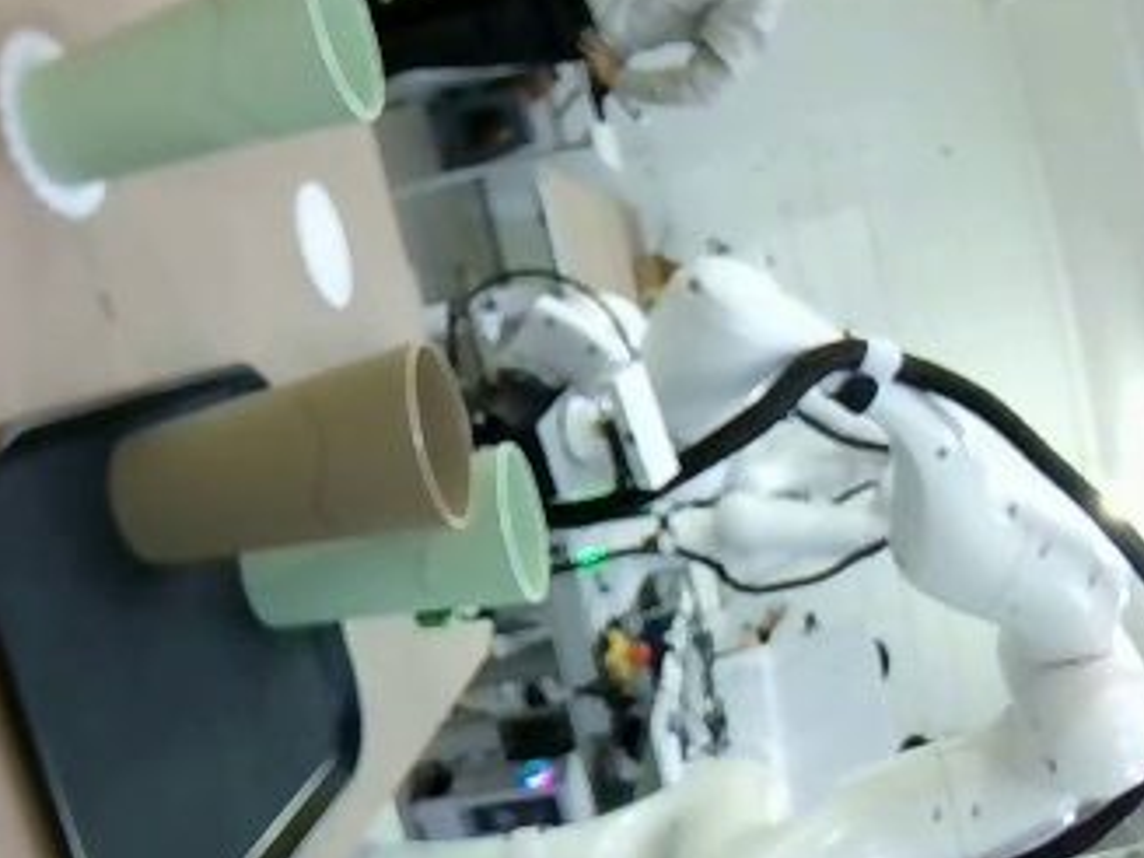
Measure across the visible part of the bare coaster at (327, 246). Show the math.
Actual size ≈ 9.9 cm
Edges: (311, 184), (336, 307)
Apparent size = √((336 − 311)² + (307 − 184)²) = 126 px
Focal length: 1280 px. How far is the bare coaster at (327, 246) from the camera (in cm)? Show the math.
Depth = focal length × actual size / apparent size = 1280 × 9.9 / 126 = 100.6 cm
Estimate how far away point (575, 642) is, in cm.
244.8
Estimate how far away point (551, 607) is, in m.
2.446
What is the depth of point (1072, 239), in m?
4.504
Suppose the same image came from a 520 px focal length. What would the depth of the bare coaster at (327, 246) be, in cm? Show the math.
Depth = focal length × actual size / apparent size = 520 × 9.9 / 126 = 40.9 cm
